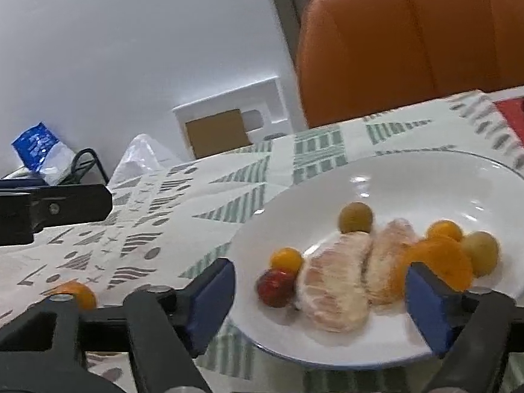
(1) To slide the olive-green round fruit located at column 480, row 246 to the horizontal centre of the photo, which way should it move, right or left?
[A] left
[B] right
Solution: A
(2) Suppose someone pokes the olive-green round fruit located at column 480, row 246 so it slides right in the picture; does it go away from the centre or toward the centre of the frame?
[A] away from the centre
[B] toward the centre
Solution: A
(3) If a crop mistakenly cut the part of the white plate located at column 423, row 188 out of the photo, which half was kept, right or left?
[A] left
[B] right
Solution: A
